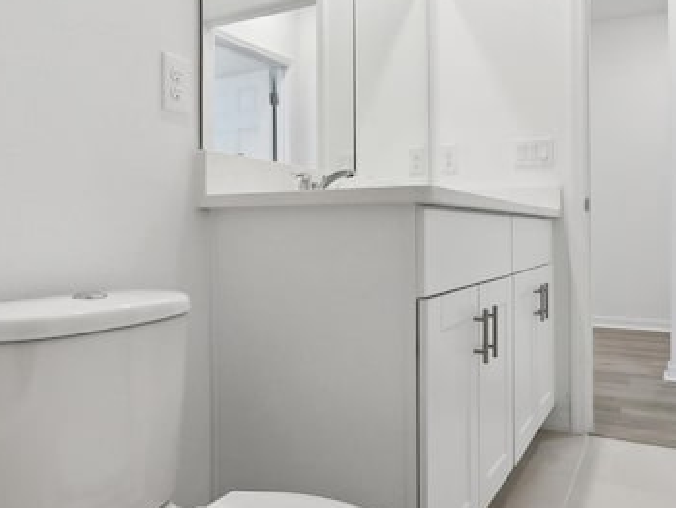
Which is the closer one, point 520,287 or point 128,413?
point 128,413

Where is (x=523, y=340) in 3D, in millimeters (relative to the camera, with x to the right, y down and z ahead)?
(550, 252, 1697)

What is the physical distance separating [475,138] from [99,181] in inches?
63.7

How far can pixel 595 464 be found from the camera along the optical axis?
1.88m

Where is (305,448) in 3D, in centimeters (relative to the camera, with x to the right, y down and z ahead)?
(-6, 39, 120)

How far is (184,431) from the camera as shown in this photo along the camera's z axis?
1.31 metres

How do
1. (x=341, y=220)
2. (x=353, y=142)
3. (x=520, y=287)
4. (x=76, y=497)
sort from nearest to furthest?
(x=76, y=497) < (x=341, y=220) < (x=520, y=287) < (x=353, y=142)

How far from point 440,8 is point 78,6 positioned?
1727mm

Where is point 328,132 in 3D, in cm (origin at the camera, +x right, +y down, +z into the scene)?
(-3, -38, 184)

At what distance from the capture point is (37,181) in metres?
1.03

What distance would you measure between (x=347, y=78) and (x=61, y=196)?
3.71 ft

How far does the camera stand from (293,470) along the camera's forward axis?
3.98ft

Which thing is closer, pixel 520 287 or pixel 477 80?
pixel 520 287

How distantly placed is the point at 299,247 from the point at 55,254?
0.44 metres

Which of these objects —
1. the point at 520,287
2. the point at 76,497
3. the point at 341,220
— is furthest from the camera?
the point at 520,287

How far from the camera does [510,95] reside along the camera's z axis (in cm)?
226

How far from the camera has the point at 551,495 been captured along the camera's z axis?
168 cm

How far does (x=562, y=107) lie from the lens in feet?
7.02

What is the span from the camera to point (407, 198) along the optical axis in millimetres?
1031

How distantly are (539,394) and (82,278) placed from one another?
1.42 metres

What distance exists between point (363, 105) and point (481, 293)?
97 cm

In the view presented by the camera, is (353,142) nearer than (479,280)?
No

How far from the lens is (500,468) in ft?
4.81
